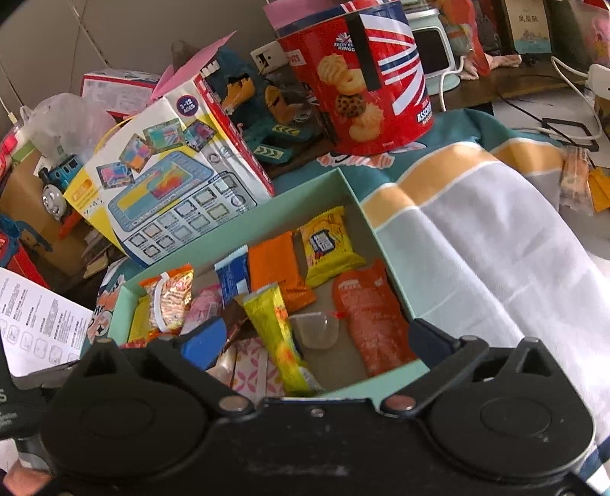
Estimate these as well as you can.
Input: Okay, pixel (470, 131) versus pixel (543, 163): which one's closer to the camera?
Output: pixel (543, 163)
Input: Measure pixel (316, 206) to pixel (543, 163), straight line.
Output: ~32.8 centimetres
Input: Guess how far pixel (551, 347) is from the lens.
Output: ~16.0 centimetres
Input: Pixel (273, 272): less than 56 centimetres from camera?
Output: yes
Input: what's the real distance pixel (551, 347) to pixel (176, 92)
Output: ~48.1 centimetres
Input: Where along the depth axis is pixel (356, 242), counting from the camera?
Output: ~30.1 centimetres
